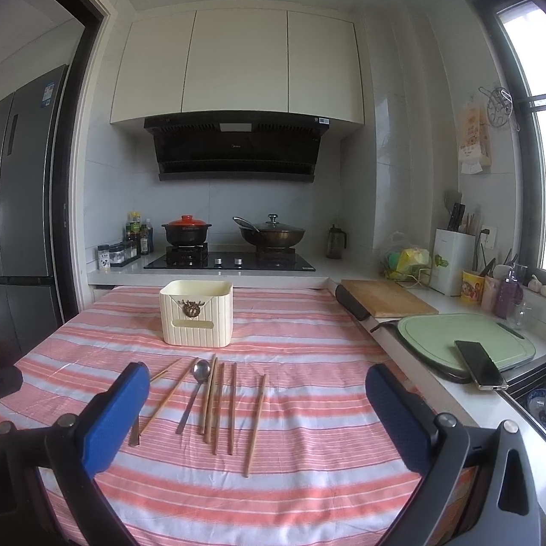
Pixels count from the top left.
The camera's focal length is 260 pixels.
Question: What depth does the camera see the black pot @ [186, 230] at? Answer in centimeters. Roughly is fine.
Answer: 119cm

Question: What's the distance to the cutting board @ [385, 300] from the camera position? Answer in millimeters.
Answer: 700mm

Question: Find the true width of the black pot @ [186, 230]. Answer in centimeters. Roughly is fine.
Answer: 20cm

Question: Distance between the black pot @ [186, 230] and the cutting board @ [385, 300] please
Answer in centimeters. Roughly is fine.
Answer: 91cm

